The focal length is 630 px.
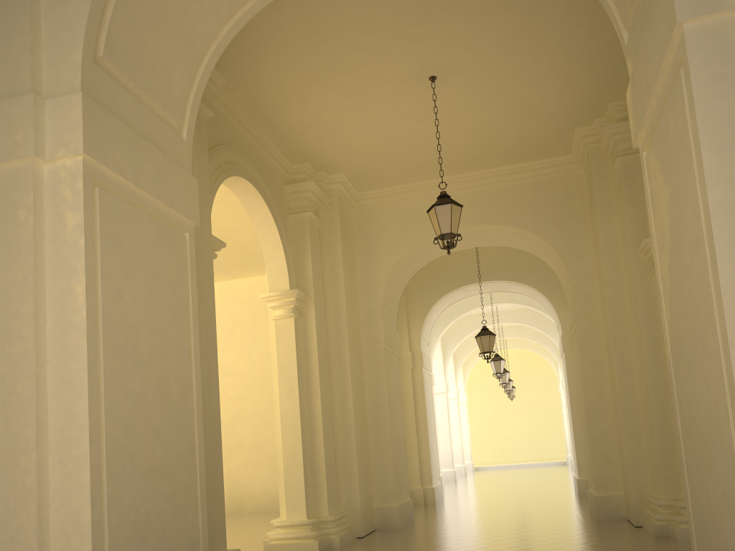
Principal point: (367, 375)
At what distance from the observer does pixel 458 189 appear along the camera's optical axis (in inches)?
477

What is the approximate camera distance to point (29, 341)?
3.95m

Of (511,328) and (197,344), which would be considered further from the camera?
(511,328)

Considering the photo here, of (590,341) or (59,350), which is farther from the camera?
(590,341)

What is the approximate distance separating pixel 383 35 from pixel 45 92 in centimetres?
485

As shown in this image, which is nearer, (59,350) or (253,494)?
(59,350)

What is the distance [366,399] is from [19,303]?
860 centimetres

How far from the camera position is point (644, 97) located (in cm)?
406

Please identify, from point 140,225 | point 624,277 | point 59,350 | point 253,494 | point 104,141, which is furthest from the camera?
point 253,494

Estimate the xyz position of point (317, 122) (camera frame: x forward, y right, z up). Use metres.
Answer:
(9.70, -0.77, 3.91)

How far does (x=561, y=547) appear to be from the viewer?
865 centimetres

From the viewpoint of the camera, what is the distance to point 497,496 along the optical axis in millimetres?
17086

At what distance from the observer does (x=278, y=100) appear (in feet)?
29.6

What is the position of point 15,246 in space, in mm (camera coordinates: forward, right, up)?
(4042, -2264, 832)

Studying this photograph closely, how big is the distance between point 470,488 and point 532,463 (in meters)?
13.2

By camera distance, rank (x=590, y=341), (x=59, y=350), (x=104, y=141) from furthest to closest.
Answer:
1. (x=590, y=341)
2. (x=104, y=141)
3. (x=59, y=350)

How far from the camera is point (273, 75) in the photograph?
27.6ft

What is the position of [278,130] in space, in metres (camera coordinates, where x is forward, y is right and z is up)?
(9.85, -1.40, 3.85)

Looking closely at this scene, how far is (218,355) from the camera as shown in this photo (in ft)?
59.6

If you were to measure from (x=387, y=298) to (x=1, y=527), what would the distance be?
9.61 m

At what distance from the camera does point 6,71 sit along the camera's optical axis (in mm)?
4196

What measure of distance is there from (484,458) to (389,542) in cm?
2832

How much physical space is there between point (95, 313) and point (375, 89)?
637cm
